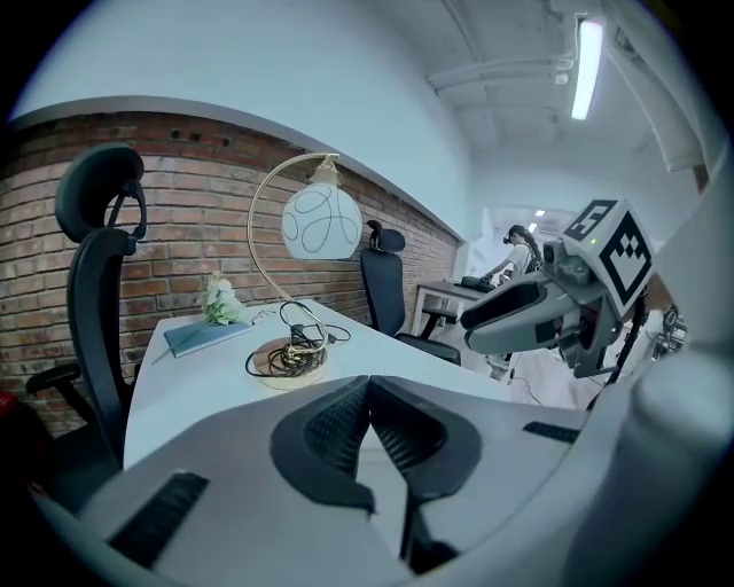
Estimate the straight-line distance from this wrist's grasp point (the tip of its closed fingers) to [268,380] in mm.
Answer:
242

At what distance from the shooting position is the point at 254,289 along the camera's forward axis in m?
0.620

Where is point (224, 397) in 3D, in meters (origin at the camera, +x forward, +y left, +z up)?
(0.204, 0.233, -0.167)

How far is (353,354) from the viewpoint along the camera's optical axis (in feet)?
1.301

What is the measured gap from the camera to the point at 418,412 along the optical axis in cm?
6.1

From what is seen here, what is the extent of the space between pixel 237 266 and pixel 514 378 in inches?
100.94

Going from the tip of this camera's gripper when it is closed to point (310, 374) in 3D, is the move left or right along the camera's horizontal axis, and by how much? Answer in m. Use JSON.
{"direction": "left", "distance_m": 0.111}

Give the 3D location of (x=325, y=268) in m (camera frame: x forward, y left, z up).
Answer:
(0.865, 0.226, 0.127)

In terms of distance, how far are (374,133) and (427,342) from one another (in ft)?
3.956

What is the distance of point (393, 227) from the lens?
1226 millimetres

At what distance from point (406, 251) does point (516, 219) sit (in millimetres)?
3169

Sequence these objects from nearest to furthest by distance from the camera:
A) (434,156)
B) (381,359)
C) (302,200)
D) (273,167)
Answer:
(302,200), (381,359), (273,167), (434,156)

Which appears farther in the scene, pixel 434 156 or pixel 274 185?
pixel 434 156

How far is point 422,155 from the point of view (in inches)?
42.10

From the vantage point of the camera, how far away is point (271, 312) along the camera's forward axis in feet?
1.847

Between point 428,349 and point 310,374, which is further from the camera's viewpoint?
point 428,349

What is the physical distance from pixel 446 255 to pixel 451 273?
0.469m

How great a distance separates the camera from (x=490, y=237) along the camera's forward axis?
2862mm

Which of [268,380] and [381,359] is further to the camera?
[381,359]

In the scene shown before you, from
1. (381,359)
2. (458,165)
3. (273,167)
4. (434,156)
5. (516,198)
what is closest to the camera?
(381,359)

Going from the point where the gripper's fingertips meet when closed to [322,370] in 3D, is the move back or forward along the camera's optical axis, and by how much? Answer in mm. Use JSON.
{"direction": "forward", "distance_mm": 197}

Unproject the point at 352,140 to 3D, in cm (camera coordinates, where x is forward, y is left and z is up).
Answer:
(63.3, 7.5, 70.0)

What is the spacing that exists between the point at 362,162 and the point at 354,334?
782mm

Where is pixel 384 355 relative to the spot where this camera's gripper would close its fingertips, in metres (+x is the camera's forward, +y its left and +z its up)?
(0.296, -0.030, -0.099)

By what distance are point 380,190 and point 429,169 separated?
0.566 meters

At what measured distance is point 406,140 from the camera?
90.1 centimetres

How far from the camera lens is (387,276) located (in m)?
0.957
